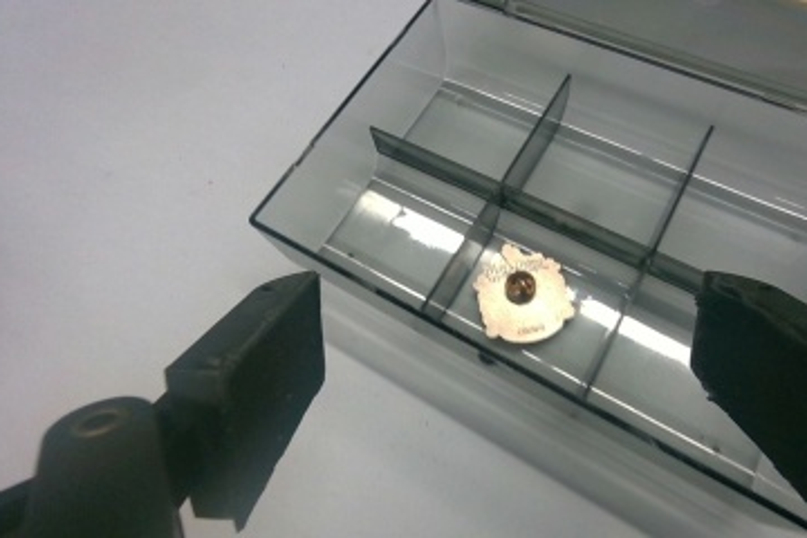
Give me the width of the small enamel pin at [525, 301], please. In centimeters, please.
Around 3 centimeters.
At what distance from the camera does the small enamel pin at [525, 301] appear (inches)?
Around 7 inches.
